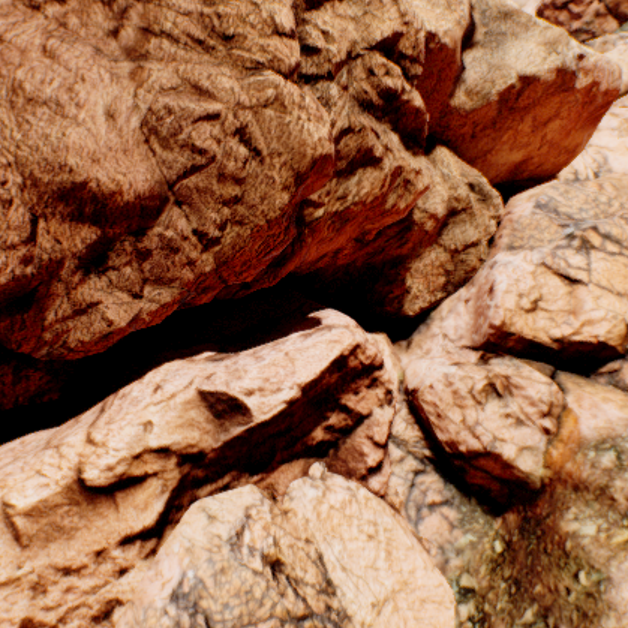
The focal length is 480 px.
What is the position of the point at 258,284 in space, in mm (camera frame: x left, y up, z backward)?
(1507, 827, -12627)

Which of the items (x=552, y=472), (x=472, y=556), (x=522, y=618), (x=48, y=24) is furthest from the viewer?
(x=472, y=556)

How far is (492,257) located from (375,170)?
241 inches

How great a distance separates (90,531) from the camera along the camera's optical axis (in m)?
9.41

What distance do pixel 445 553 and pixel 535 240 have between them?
9578 millimetres

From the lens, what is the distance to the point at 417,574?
13318 millimetres

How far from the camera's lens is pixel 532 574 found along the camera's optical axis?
473 inches

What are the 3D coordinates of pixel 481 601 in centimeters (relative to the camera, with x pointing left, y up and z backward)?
(-419, -724, -1294)

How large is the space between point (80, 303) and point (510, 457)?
1123 cm

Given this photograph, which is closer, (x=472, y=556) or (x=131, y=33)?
(x=131, y=33)

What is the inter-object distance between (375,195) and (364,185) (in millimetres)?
455

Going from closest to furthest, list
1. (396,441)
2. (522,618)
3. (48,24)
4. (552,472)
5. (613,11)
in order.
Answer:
(48,24)
(522,618)
(552,472)
(396,441)
(613,11)

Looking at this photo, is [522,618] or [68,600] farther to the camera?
[522,618]

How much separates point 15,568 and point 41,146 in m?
7.75

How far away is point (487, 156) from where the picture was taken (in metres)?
17.4

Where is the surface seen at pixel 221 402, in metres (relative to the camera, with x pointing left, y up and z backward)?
(2.08, -1.92, -10.60)

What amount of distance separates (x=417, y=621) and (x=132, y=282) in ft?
35.7

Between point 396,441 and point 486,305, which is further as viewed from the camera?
point 396,441

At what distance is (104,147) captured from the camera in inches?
340

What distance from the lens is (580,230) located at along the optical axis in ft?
48.0

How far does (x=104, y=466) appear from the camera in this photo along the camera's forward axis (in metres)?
9.32

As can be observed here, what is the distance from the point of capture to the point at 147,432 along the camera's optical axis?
32.6ft

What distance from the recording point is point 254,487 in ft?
39.0
